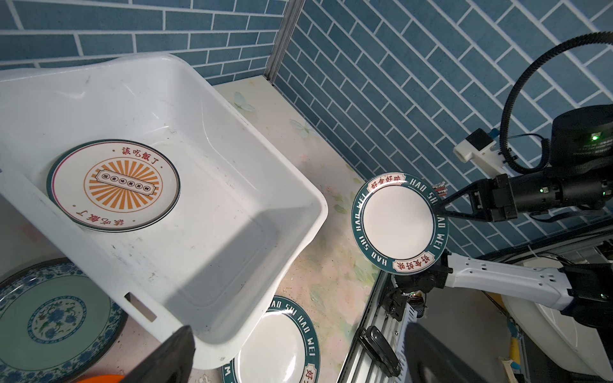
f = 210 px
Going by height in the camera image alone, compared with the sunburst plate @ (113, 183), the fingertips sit lower.
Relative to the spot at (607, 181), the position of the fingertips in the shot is lower.
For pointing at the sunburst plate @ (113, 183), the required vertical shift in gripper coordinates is down.
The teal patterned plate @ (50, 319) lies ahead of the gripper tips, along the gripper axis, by 13.5 cm.
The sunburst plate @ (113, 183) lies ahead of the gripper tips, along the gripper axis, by 29.4 cm.
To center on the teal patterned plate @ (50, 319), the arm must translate left.
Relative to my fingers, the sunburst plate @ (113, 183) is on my left.
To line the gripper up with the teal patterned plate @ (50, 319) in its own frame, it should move 32.5 cm to the left and 15.9 cm down.
